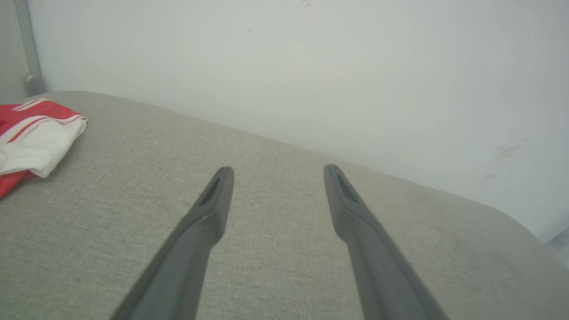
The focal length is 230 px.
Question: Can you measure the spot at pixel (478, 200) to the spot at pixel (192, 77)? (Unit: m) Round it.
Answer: 1.02 m

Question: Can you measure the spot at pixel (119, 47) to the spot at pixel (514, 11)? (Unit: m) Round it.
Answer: 0.97 m

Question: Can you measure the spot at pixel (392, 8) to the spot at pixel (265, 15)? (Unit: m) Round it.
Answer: 0.29 m

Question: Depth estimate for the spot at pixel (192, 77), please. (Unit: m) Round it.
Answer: 0.61 m

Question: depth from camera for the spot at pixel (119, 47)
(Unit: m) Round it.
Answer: 0.57 m

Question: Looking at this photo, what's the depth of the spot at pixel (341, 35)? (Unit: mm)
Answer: 533 mm

